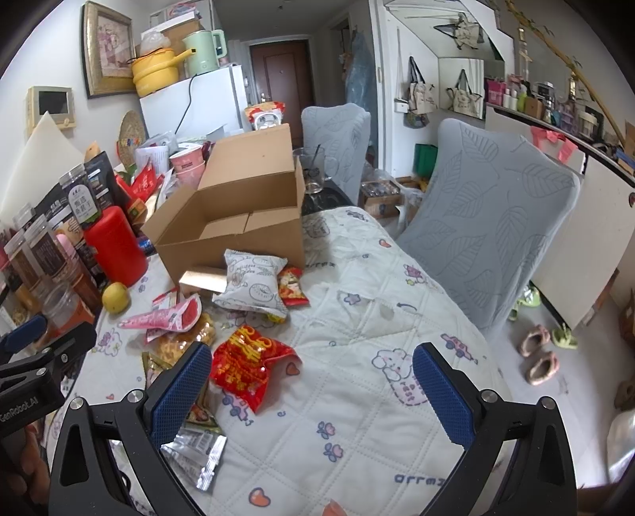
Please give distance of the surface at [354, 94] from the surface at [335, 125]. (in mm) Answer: Around 1462 mm, point to point.
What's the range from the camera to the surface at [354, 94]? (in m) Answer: Roughly 1.727 m.
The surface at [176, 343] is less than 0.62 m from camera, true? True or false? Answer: true
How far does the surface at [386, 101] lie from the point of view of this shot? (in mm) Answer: The depth is 1554 mm.
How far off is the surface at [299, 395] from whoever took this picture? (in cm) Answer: Somewhere near 23.3 cm.
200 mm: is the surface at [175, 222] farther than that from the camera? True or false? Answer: true
